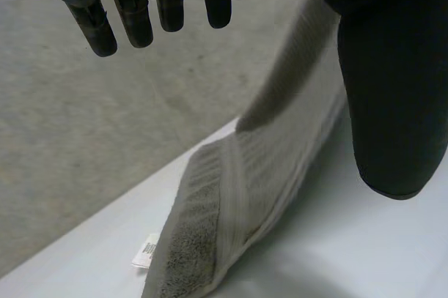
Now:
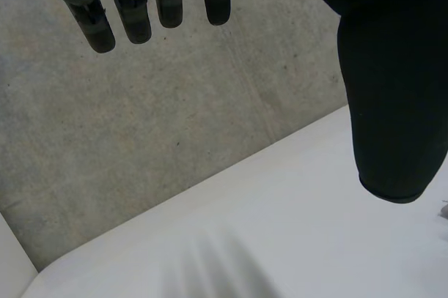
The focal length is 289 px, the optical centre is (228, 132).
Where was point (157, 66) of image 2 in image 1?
[39, 80]
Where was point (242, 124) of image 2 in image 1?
[150, 134]
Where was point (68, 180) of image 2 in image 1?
out of view
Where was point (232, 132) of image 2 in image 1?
[140, 144]
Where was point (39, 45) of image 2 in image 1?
out of view
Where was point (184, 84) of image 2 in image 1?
[76, 98]
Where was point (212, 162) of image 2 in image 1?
[121, 180]
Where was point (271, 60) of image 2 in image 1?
[175, 64]
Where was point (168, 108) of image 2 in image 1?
[59, 127]
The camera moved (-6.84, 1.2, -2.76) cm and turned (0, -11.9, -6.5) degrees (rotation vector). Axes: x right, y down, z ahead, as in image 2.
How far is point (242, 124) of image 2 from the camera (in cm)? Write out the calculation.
In image 1: (150, 134)
Lens distortion: small
Without the rotation = (150, 134) rotated by (0, 11.9, 6.5) degrees = (212, 129)
Shift in x = 212 - 242 = -30 px
Pixels from centre = 212 - 228 = -16 px
Depth = (focal length · move right - pixels from centre · move ahead) / shift = (289 · (-6.84) - (-16) · (-2.76)) / (-30) = (-1976.76 - 44.16) / (-30) = -2020.92 / (-30) = 67.4 cm
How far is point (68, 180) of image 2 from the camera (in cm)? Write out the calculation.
In image 1: out of view, so can't triangulate
Estimated depth ≈ 57.8 cm
